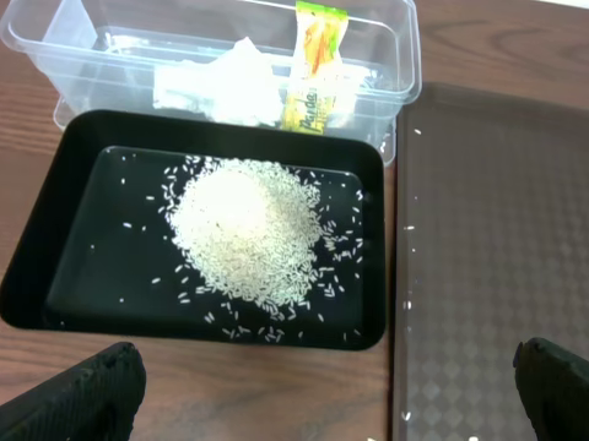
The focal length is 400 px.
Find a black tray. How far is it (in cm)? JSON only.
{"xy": [87, 262], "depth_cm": 32.3}
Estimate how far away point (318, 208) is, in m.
0.374
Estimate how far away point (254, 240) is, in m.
0.348
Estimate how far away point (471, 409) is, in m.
0.318
